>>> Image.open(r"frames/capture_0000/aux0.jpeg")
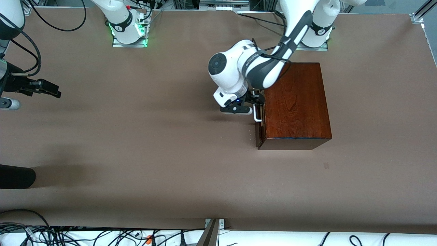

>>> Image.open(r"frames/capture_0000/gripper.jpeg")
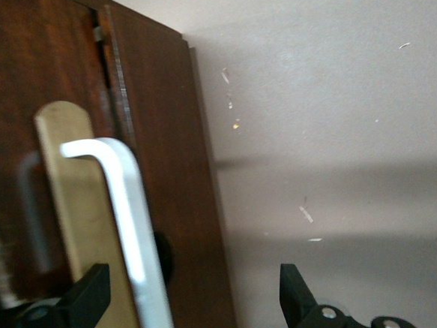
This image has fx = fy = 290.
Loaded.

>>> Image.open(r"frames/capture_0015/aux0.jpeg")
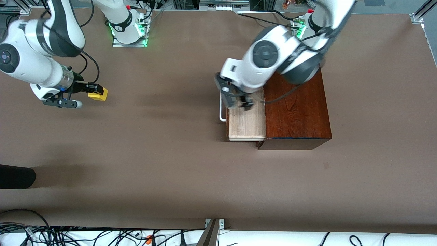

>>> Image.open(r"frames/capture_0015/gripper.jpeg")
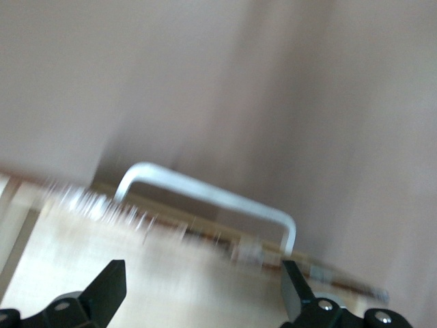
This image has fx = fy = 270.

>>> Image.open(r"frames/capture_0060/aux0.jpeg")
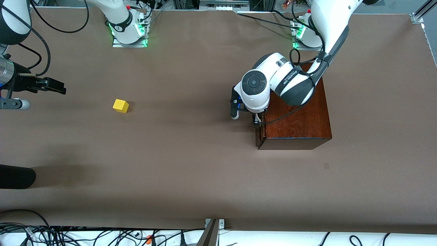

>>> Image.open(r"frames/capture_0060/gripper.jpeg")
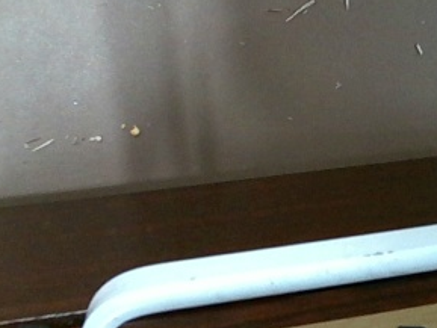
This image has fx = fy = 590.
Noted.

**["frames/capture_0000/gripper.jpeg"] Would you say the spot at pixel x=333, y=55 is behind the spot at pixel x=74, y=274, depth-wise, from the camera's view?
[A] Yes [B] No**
A

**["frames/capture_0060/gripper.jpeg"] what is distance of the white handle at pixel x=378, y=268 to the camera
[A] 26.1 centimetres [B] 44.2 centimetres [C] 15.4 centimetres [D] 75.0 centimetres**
C

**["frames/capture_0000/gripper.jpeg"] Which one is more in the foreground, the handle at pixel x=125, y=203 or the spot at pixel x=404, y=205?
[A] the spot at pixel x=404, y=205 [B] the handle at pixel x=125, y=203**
B

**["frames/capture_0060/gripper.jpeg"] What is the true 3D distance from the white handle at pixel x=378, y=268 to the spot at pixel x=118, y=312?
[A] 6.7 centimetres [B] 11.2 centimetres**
A

